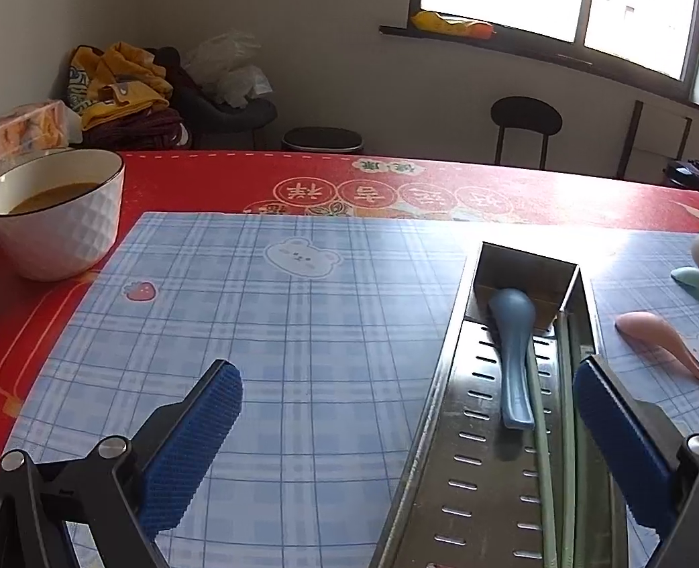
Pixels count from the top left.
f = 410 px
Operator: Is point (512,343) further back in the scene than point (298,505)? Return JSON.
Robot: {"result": true}
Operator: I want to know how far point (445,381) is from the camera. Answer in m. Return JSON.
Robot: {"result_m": 0.188}
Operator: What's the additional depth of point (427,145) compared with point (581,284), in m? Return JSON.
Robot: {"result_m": 1.012}
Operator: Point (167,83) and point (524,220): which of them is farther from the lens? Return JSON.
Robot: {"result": "point (167,83)"}
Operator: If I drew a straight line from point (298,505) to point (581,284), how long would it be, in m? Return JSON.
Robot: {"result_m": 0.240}
